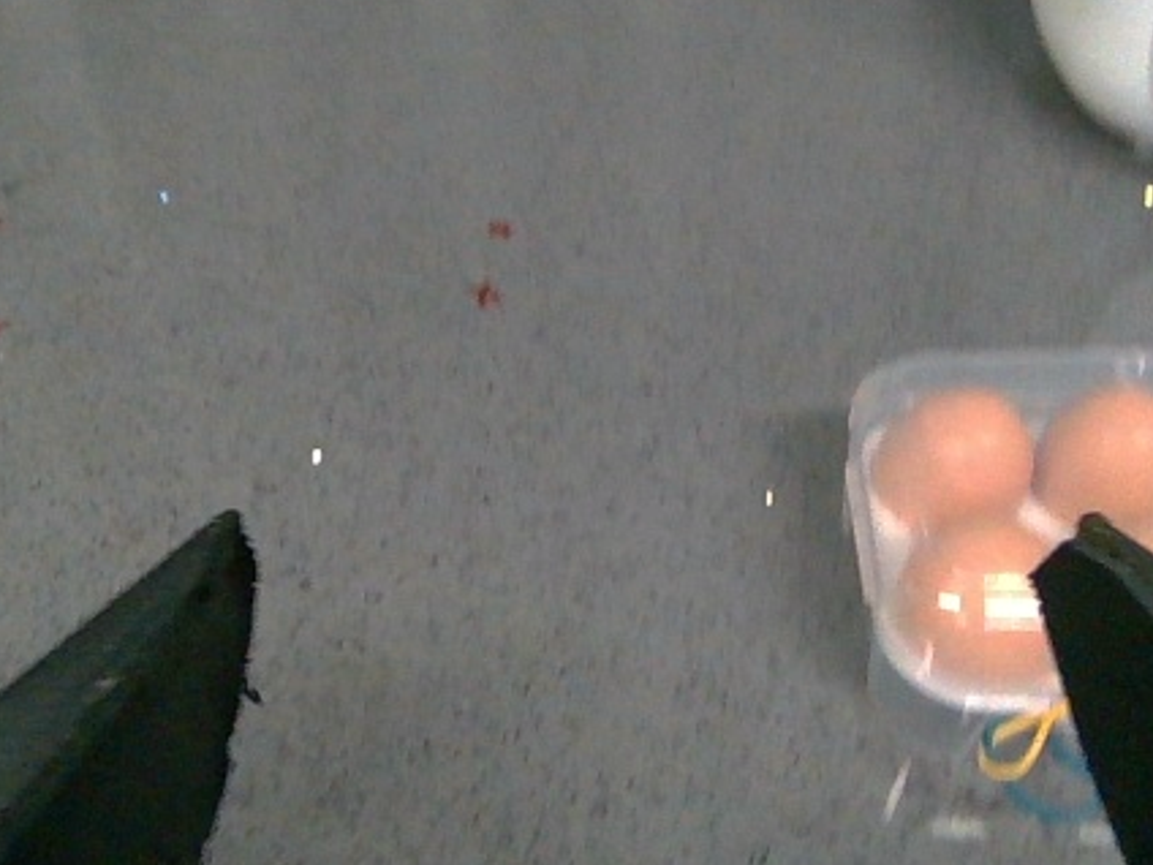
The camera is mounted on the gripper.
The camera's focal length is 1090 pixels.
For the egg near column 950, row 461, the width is 43 mm.
